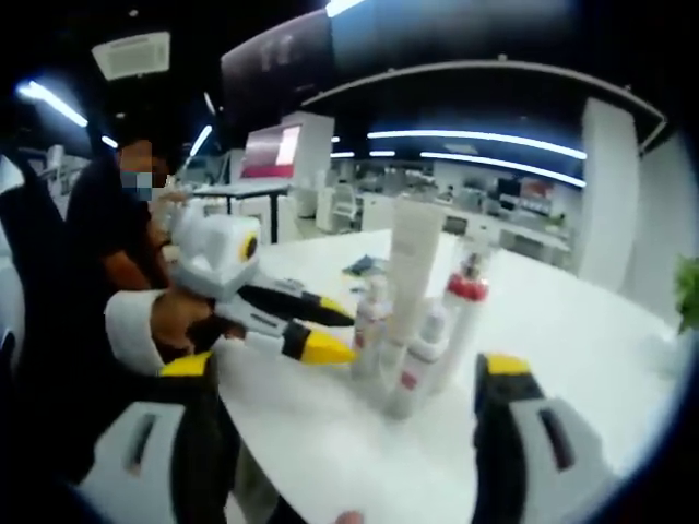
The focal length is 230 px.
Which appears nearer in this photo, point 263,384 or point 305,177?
point 263,384

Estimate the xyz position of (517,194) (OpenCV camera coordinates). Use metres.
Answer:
(3.624, -1.374, 3.789)

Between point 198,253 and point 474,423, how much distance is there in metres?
0.316

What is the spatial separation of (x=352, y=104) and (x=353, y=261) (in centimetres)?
465.5

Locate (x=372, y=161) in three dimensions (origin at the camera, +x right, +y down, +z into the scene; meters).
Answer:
(0.587, -2.310, 5.041)

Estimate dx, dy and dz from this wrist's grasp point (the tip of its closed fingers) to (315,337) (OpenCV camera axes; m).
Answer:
(-0.041, 0.015, 0.066)

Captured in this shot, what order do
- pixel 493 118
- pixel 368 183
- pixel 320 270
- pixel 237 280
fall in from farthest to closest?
pixel 368 183 > pixel 493 118 > pixel 320 270 > pixel 237 280

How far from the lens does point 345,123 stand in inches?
190.49

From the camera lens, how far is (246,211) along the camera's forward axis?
1900 millimetres

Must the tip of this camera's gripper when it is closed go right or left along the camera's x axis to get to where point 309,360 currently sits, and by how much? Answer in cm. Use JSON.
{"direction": "left", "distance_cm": 4.6}

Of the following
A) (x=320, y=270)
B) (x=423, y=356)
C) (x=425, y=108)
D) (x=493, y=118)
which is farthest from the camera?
(x=425, y=108)

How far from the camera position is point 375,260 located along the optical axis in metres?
0.632

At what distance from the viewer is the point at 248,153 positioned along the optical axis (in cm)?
87.2

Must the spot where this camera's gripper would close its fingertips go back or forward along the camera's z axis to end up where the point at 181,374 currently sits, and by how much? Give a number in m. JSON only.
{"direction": "back", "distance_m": 0.055}

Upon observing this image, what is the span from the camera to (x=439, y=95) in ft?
9.491

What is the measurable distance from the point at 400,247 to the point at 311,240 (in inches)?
22.86

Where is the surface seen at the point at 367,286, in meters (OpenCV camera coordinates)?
(0.018, 0.026, 0.213)

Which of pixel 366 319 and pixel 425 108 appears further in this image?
pixel 425 108

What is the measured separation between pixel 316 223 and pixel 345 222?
39.75 inches

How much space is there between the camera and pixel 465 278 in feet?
0.594

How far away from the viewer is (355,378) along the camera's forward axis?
0.783ft

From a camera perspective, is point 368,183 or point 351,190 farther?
point 368,183

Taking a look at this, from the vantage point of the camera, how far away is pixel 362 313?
0.213 metres

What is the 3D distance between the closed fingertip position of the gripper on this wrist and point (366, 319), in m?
0.083

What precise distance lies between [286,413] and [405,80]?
403.7 cm

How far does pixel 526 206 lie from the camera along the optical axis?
379.9 cm

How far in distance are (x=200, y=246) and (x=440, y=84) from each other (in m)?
3.908
